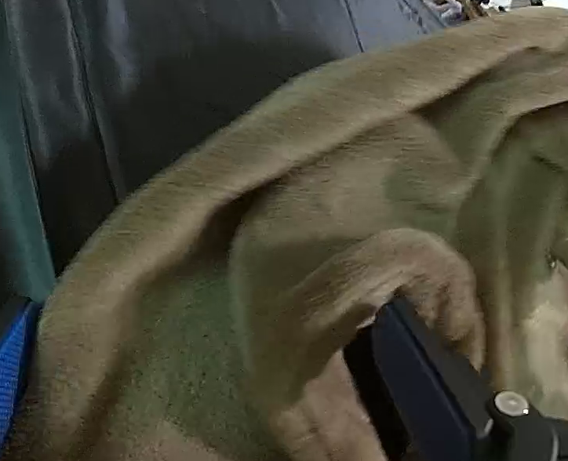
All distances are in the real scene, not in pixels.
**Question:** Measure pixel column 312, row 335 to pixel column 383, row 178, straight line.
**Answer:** 2 inches

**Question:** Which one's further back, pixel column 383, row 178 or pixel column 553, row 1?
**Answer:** Pixel column 553, row 1

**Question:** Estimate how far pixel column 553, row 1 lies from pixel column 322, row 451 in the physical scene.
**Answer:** 84 inches

